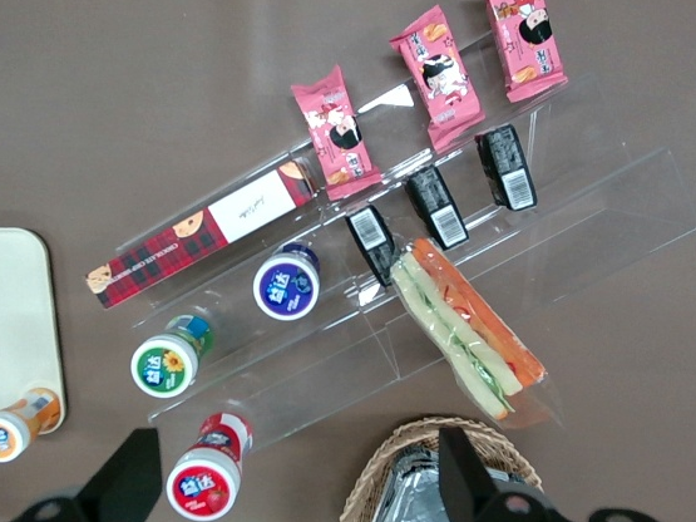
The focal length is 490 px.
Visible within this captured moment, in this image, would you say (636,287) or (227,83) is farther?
(636,287)

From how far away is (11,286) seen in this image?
57.6 centimetres

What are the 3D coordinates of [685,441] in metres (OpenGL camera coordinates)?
(0.425, -0.227, -0.613)

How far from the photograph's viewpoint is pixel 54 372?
596 millimetres

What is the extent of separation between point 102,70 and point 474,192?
0.442 m

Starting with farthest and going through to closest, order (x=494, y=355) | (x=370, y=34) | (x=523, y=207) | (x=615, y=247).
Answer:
(x=615, y=247) > (x=370, y=34) > (x=523, y=207) > (x=494, y=355)

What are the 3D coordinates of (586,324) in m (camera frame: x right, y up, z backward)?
(0.286, -0.076, -0.586)

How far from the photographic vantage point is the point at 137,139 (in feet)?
1.794

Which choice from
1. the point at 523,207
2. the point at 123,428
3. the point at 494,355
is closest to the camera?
the point at 494,355

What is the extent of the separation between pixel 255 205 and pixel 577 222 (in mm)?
370

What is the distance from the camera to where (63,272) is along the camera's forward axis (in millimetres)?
575

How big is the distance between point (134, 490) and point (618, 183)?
0.587 m

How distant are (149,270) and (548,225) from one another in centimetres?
43.9

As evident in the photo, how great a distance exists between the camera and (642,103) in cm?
54.0

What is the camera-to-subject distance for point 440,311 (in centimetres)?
37.4

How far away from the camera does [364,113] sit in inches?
21.32

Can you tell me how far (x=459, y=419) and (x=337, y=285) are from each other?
220 millimetres

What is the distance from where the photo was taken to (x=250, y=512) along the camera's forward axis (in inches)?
25.00

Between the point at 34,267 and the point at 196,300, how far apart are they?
0.210 m

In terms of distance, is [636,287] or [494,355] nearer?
[494,355]

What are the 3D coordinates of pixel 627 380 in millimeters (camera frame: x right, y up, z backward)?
(344, -148, -599)

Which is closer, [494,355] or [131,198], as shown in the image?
[494,355]

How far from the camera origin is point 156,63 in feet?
1.746
